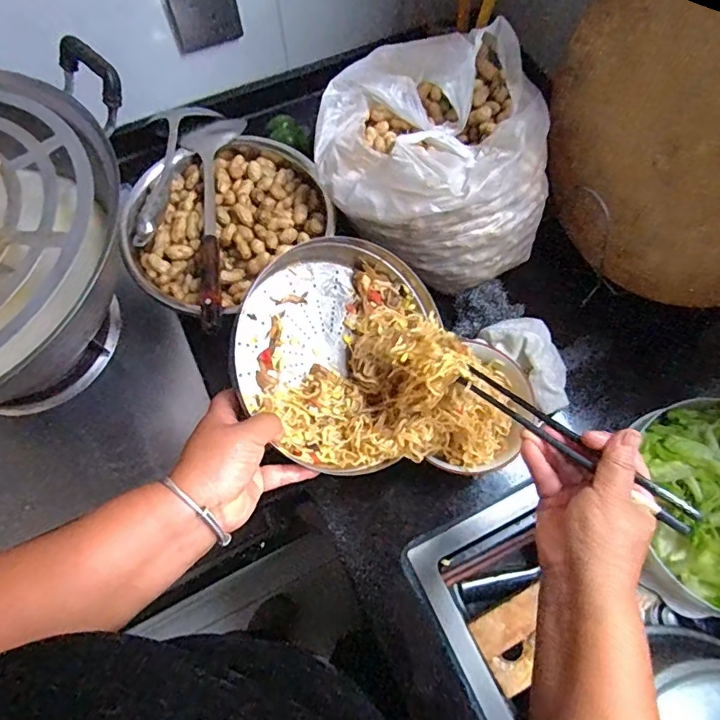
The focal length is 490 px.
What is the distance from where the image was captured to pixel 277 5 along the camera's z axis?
63.7cm

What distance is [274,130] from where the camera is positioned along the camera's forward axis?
0.617 m

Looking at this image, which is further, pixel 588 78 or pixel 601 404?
pixel 601 404

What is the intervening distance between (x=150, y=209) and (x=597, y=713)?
1.813 ft

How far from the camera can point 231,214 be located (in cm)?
57.2

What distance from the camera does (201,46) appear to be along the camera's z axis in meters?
0.635

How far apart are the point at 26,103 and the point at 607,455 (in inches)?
23.42

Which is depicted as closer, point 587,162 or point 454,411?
point 454,411

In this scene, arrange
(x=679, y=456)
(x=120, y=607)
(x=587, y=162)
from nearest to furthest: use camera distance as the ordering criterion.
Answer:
(x=120, y=607), (x=679, y=456), (x=587, y=162)

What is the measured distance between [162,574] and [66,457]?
0.303 meters

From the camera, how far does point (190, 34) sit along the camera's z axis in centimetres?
61.5

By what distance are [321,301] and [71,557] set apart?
0.290m

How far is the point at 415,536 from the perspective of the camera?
0.540 meters

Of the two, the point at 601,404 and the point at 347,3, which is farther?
the point at 347,3

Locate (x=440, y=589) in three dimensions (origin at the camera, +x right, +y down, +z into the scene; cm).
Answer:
(8.4, 24.1, 51.4)

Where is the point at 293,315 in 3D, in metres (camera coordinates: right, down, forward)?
(-0.063, -0.042, 0.464)

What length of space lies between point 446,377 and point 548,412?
0.205 metres

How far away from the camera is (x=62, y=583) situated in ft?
0.935

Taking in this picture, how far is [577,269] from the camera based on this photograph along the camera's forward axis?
61.7 centimetres

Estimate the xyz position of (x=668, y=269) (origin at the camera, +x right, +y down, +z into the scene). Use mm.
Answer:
(331, -98, 521)

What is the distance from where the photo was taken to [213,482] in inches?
13.38

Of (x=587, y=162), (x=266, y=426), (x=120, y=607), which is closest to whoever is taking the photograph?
(x=120, y=607)

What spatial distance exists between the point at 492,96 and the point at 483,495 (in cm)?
46.8
